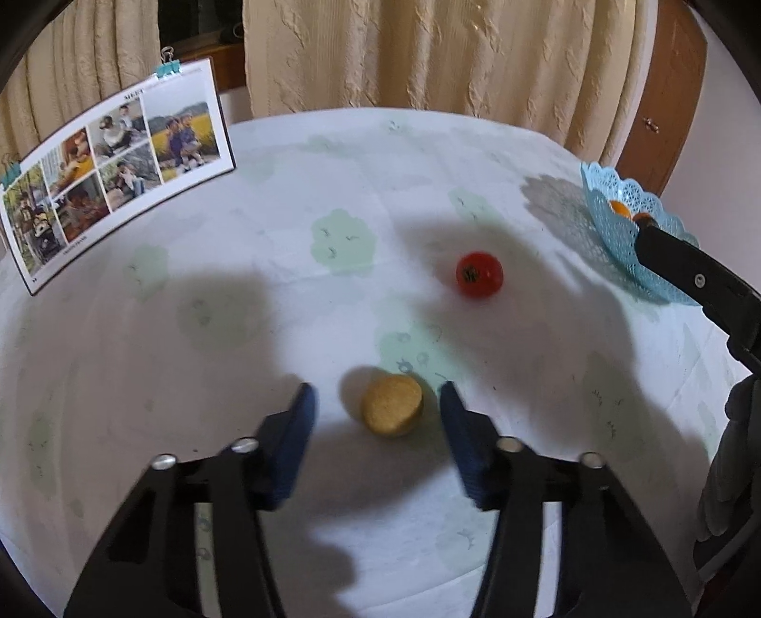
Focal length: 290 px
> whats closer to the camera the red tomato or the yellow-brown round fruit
yellow-brown round fruit
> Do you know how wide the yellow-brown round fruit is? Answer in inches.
1.0
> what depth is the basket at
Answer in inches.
7.0
